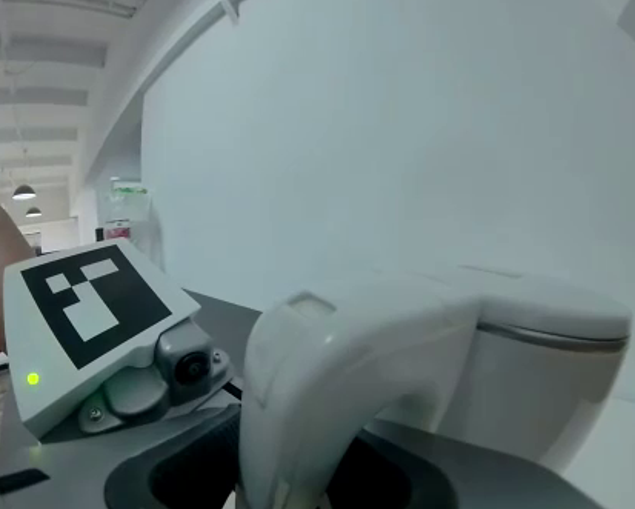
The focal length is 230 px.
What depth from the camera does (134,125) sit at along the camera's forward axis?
65.66 inches

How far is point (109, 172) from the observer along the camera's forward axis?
9.537ft

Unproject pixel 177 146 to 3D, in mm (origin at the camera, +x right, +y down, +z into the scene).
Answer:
(-678, -573, 1010)

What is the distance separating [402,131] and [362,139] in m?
0.098

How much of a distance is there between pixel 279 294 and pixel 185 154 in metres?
0.830

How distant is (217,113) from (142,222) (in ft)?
2.391

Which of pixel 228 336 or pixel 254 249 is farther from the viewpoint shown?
pixel 254 249

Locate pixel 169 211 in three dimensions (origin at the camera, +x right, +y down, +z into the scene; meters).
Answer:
(-0.780, -0.258, 1.096)

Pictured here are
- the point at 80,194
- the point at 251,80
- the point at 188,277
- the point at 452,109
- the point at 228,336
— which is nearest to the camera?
the point at 452,109

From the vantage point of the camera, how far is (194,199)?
0.961 metres

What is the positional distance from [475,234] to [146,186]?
65.75 inches

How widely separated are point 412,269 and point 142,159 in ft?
5.635

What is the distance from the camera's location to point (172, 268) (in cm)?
113.9

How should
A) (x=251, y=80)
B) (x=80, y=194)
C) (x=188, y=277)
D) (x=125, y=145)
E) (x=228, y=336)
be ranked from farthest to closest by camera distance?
(x=80, y=194) → (x=125, y=145) → (x=188, y=277) → (x=251, y=80) → (x=228, y=336)

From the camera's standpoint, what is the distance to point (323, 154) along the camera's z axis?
626mm

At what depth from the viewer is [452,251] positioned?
490 mm

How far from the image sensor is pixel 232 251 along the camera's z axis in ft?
2.789

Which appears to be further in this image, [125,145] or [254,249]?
[125,145]

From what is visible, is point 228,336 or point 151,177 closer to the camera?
point 228,336

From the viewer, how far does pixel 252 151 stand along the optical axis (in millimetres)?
756

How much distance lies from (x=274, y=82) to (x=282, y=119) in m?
0.150

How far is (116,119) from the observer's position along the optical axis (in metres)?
1.475

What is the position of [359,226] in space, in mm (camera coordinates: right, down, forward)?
(105, -71, 596)
